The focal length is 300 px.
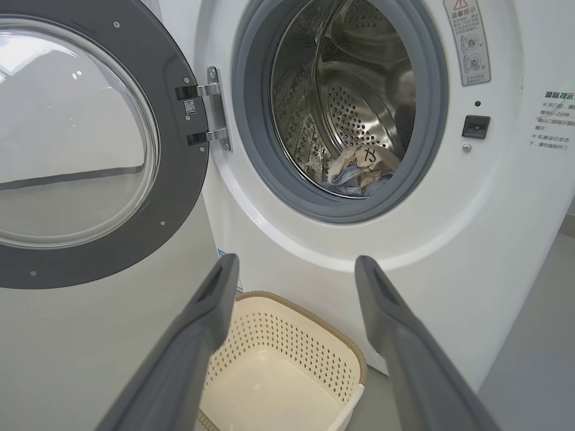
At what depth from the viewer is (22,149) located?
331mm

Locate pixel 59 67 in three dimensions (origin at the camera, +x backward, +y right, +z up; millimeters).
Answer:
(-334, -269, 175)

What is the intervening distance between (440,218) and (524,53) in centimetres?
17.9

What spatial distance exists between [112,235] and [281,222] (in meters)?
0.276

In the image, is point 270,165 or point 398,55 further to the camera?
point 398,55

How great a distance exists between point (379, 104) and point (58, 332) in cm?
92.7

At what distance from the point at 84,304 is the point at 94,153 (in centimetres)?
55.2

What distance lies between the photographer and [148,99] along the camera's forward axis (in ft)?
1.362

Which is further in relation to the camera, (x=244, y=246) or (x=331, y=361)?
(x=244, y=246)

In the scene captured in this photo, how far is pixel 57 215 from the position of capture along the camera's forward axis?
381 millimetres

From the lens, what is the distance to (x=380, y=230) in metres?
0.407

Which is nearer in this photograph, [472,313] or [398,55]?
[472,313]

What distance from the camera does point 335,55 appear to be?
637mm

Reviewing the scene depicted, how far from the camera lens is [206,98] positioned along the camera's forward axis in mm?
471

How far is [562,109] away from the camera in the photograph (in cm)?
22.4

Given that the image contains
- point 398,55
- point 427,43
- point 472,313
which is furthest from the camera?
point 398,55

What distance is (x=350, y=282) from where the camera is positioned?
46.2 centimetres

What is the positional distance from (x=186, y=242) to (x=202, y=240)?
53 mm

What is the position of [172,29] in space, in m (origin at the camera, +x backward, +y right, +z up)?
(-0.449, -0.180, 0.292)

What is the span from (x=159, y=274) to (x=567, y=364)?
0.951 m

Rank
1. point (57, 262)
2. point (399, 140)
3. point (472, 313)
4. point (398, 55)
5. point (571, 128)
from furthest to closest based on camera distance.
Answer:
point (399, 140), point (398, 55), point (57, 262), point (472, 313), point (571, 128)

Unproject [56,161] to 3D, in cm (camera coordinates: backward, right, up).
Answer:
(-36.1, -29.1, 6.7)

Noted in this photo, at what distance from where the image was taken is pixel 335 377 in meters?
0.475
